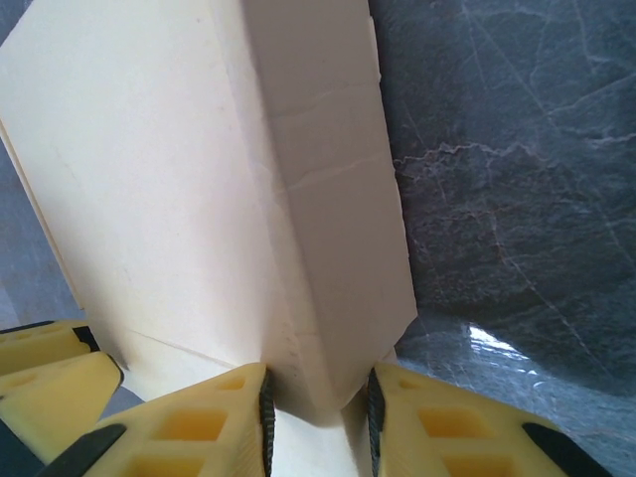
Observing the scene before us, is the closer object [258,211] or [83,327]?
[258,211]

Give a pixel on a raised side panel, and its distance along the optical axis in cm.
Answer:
(328,199), 7.5 cm

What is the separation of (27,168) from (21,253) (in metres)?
0.33

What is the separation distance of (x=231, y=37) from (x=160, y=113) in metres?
0.03

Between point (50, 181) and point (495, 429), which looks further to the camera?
point (50, 181)

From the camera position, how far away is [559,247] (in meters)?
0.08

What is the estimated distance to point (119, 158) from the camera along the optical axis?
100 millimetres

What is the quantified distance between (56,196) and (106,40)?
7.9 cm

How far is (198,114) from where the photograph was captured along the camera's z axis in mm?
73

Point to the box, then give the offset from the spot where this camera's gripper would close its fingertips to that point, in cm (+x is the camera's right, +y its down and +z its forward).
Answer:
[150, 179], offset (-4.2, -4.9, 0.0)

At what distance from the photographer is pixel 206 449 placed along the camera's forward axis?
0.186 ft

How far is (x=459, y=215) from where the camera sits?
91 mm

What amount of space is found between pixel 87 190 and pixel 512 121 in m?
0.12

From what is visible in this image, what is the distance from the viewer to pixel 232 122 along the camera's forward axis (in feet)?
0.22

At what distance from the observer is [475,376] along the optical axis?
103 millimetres

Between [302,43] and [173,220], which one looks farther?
[173,220]

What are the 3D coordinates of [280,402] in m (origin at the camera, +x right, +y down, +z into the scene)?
(-0.010, 0.039, 0.089)

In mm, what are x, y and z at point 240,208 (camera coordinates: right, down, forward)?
(-15, -5, 74)

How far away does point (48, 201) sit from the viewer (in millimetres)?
147

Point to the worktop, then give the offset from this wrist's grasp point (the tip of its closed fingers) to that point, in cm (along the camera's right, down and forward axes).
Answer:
(497, 149), offset (3.7, -5.3, -1.2)
